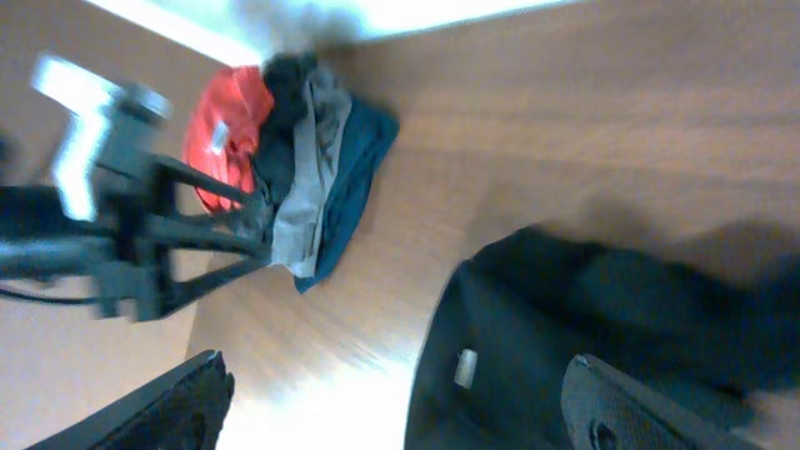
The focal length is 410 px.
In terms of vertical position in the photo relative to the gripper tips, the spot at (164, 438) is further down.
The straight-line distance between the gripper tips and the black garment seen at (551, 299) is 22.3 centimetres.
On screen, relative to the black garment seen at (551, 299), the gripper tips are lower.
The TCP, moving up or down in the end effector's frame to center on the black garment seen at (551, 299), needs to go 9.7 centimetres down.
